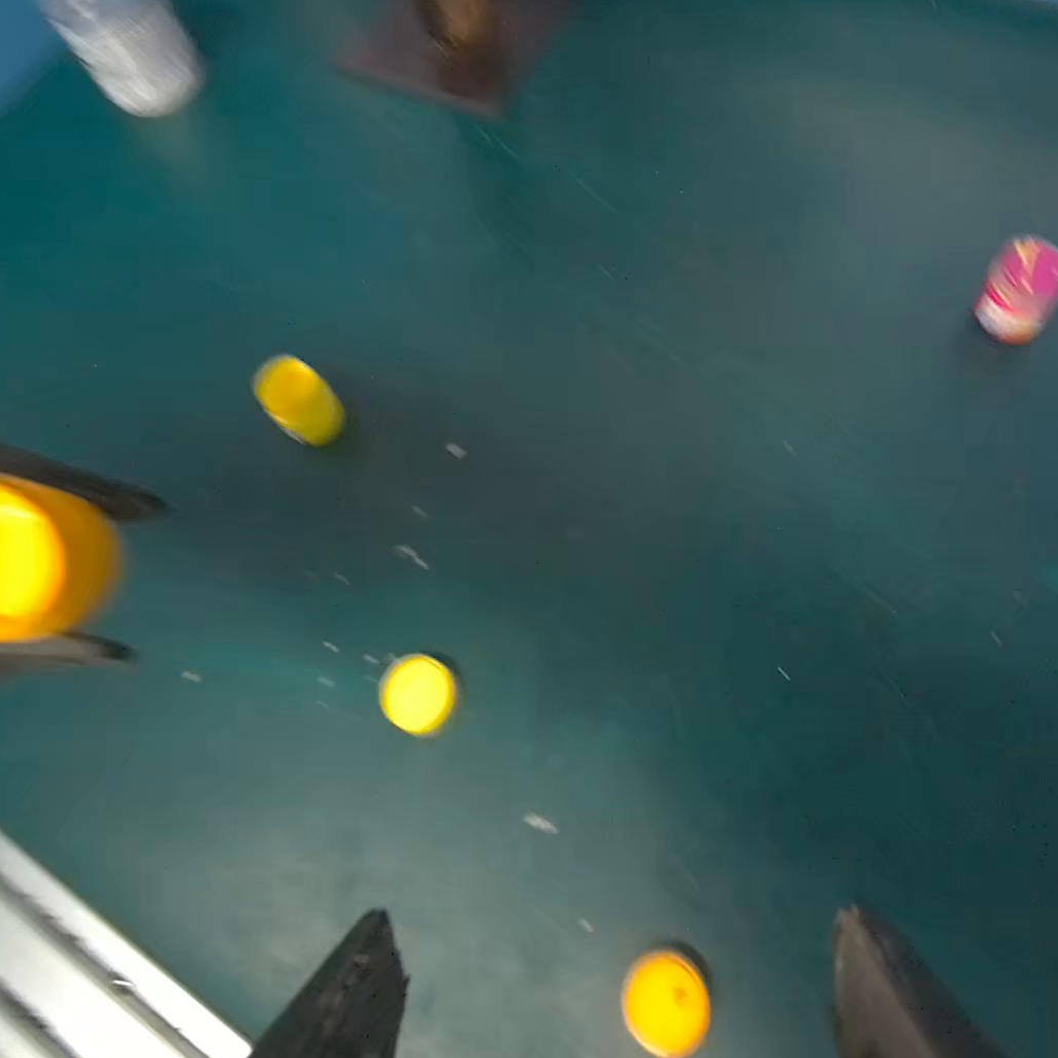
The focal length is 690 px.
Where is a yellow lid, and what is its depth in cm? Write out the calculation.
Pixel: (666, 994)
Edges: (622, 1004), (709, 1004)
Apparent span = 709 - 622 = 87 px
True span ≈ 3.5 cm
Depth = focal length * true span / apparent span = 690 * 3.5 / 87 = 27.8 cm
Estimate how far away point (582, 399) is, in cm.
39.7
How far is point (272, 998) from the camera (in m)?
0.300
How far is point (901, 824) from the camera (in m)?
0.303
